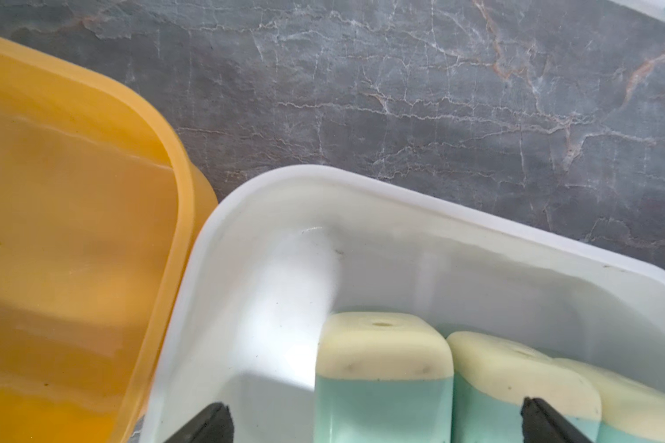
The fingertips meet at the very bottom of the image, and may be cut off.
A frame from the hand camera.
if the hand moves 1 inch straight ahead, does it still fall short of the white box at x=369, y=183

yep

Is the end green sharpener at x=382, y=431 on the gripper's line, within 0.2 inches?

nope

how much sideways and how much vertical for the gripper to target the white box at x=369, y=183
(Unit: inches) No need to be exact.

left 0, up 2

